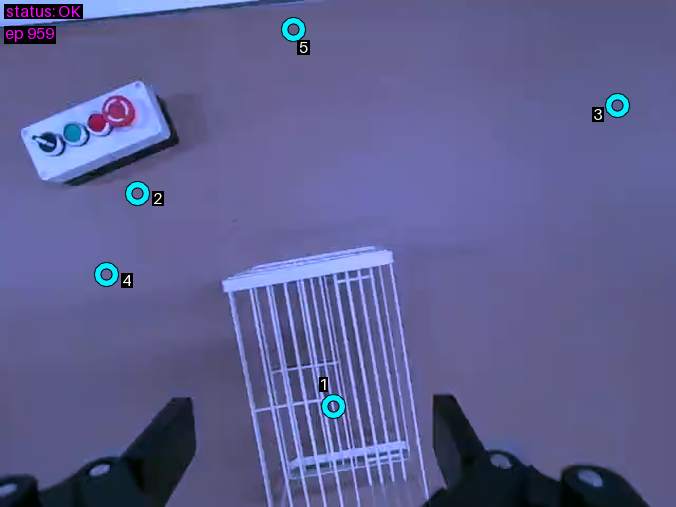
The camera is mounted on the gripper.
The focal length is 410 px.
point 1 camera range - 59.9cm
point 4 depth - 59.1cm
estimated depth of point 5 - 58.0cm
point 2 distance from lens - 58.7cm
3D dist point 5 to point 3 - 48.3cm
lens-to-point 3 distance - 59.1cm
